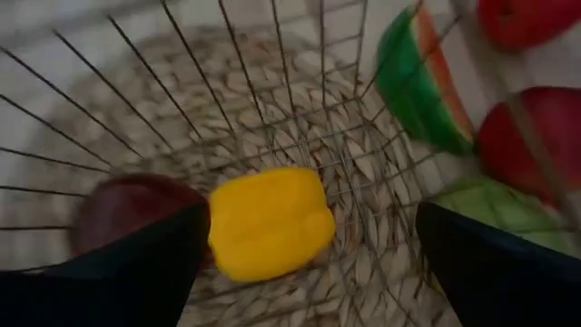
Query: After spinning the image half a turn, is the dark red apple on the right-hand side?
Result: yes
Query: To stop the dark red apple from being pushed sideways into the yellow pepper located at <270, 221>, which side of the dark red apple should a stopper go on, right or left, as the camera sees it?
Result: right
